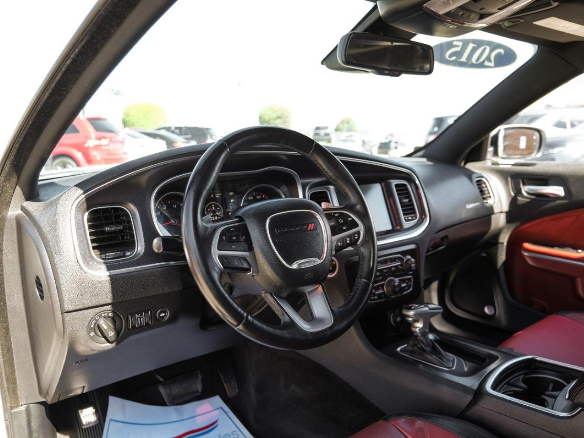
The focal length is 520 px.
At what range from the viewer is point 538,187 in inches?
105

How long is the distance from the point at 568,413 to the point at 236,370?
54.7 inches

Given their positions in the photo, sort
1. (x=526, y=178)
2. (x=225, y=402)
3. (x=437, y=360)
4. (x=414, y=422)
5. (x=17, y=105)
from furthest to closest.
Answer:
1. (x=526, y=178)
2. (x=225, y=402)
3. (x=437, y=360)
4. (x=414, y=422)
5. (x=17, y=105)

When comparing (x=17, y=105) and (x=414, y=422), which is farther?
(x=414, y=422)

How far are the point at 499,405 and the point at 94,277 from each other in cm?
125

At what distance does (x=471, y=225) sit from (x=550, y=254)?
1.29 feet

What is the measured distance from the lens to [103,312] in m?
1.54

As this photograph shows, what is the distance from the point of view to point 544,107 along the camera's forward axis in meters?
2.78

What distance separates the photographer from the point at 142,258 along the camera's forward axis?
1.58 meters

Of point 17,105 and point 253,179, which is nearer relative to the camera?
point 17,105

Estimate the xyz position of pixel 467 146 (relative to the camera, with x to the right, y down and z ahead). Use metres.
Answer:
(0.94, -0.39, 2.79)

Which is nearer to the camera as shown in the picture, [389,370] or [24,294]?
[24,294]

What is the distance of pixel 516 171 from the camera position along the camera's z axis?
9.09 ft

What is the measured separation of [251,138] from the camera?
143 cm

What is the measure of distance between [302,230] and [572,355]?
112cm

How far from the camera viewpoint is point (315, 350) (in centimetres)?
210

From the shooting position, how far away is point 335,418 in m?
2.11

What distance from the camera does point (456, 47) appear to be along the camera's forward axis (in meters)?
2.66

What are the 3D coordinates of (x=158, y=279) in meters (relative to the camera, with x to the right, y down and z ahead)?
(-0.41, 0.19, 1.60)

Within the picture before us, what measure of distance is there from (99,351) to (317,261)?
72cm

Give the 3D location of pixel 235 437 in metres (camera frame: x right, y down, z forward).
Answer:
(-0.22, 0.86, 2.03)

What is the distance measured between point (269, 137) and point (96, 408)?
131 cm

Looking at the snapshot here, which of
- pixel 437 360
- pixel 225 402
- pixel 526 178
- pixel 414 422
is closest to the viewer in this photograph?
pixel 414 422
